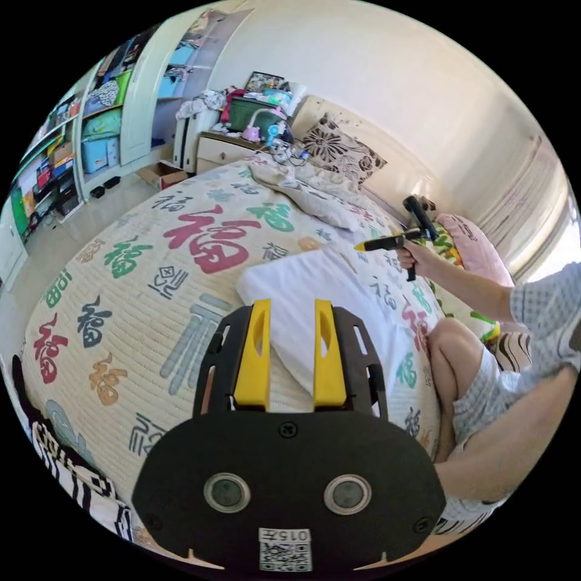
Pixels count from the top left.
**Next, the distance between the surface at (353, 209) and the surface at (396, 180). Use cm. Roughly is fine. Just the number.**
94

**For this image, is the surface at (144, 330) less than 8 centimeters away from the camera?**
No.

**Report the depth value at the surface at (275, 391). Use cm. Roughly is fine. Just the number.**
23

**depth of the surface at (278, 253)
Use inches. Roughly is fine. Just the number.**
16

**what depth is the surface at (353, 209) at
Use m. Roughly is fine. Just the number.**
0.87

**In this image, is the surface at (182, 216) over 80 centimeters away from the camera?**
No.

